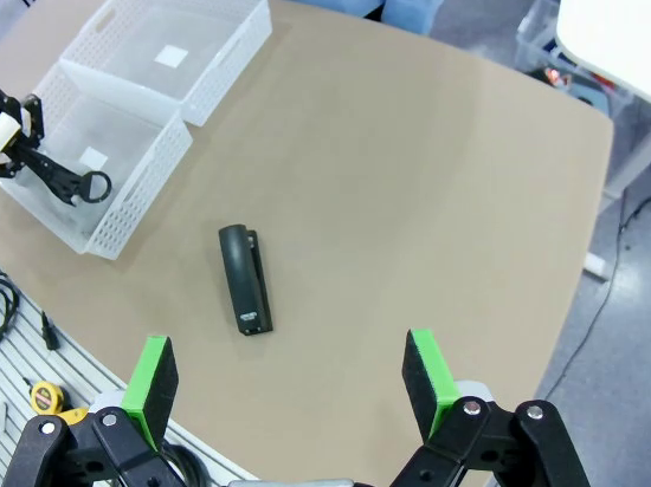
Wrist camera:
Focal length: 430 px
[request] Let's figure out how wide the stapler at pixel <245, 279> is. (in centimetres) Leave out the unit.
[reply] 3.9
